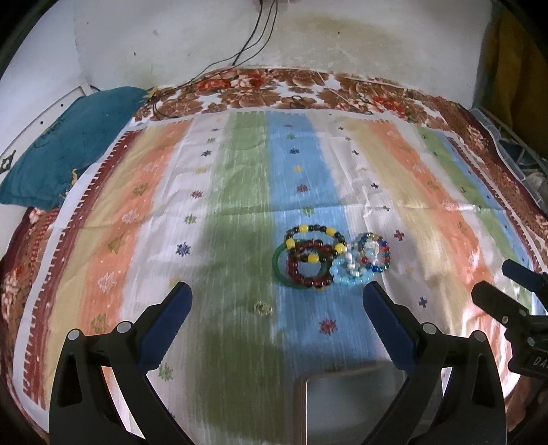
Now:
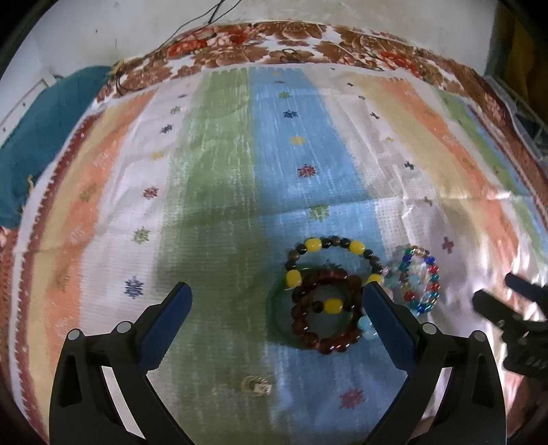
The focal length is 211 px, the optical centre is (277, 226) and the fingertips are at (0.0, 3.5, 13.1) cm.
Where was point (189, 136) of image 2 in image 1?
[223, 160]
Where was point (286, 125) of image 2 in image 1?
[291, 158]
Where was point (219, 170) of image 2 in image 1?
[246, 184]
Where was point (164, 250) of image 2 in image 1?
[207, 228]
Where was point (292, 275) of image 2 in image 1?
[289, 241]
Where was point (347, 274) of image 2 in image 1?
[323, 244]
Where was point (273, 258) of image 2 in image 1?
[278, 235]
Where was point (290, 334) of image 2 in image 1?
[286, 275]
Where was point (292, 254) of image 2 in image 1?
[290, 231]
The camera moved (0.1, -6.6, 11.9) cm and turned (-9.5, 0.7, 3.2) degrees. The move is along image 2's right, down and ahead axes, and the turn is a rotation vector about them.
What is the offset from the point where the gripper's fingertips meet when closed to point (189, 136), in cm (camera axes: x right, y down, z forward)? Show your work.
In image 1: (223, 160)
Lens distortion: too large to triangulate
Depth: about 26.1 cm
Right of the camera: about -12.5 cm
Down from the camera: about -12.8 cm
From the fingertips = (right, down, depth) - fingertips = (-12.5, -12.8, 26.1) - (0.0, 3.5, 13.1) = (-12.5, -16.3, 13.0) cm
If I closed now, would that point be between the fingertips? no
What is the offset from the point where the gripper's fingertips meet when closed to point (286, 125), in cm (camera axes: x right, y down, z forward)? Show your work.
In image 1: (291, 158)
Lens distortion: small
Without the rotation = (291, 158) rotated by (9.5, -0.7, -3.2) degrees = (284, 116)
Shift in y = 116 - 125 = -9 px, too small to triangulate
Depth: about 26.8 cm
Right of the camera: about 1.3 cm
Down from the camera: about -13.9 cm
From the fingertips = (right, down, depth) - fingertips = (1.3, -13.9, 26.8) - (0.0, 3.5, 13.1) = (1.3, -17.4, 13.7) cm
If I closed now, would that point be between the fingertips? no
